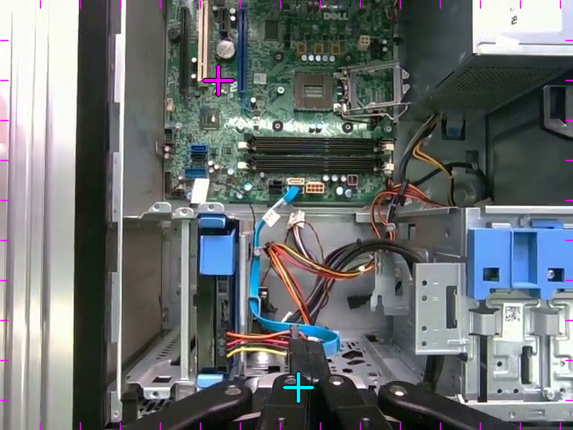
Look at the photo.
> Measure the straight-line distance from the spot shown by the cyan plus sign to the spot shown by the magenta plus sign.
~13.7 in
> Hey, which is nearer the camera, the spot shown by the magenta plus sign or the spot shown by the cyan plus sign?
The spot shown by the cyan plus sign
